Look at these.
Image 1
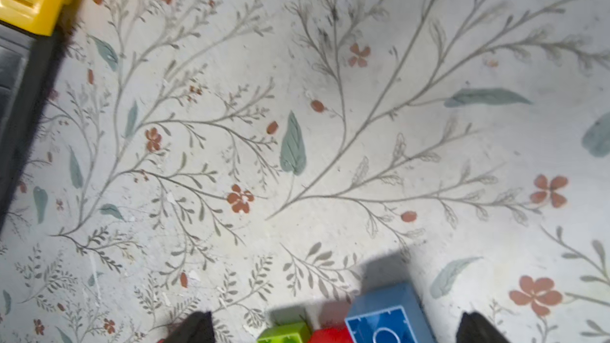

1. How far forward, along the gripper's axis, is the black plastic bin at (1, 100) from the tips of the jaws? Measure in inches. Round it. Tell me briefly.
Estimated 6 inches.
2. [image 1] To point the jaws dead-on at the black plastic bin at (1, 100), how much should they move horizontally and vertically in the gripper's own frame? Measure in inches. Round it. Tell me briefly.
About 9 inches left and 1 inch up.
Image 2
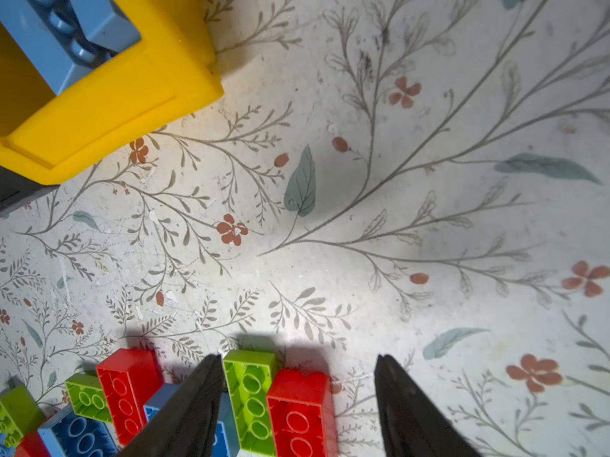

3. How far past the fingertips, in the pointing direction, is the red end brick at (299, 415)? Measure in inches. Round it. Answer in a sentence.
It's 1 inch.
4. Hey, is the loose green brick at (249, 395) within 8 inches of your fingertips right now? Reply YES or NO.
YES
